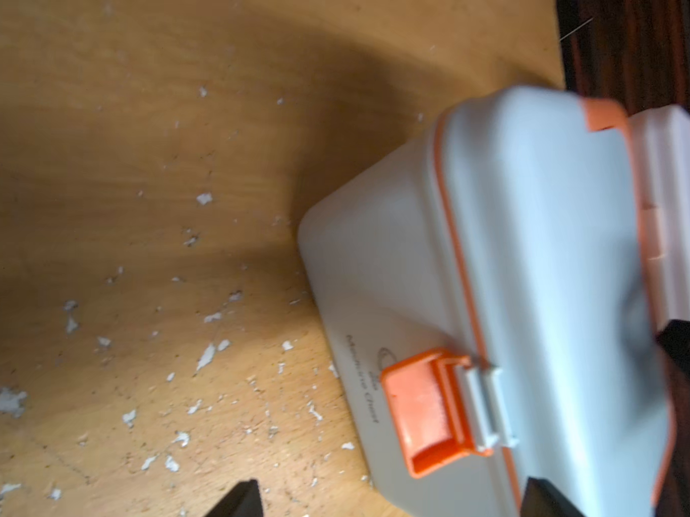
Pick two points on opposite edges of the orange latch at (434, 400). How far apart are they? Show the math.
Actual size ≈ 4.6 cm
Opposite edges: (420, 353), (452, 461)
Size in the image = sqrt((452 - 420)^2 + (461 - 353)^2) = 113 px
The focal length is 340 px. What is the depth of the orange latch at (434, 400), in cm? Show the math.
Depth = focal length * actual size / size in the image = 340 * 4.6 / 113 = 13.8 cm
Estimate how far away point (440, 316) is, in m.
0.14
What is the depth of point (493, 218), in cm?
11.7
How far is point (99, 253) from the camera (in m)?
0.16
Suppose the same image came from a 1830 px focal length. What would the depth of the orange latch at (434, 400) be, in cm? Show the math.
Depth = focal length * actual size / size in the image = 1830 * 4.6 / 113 = 74.5 cm
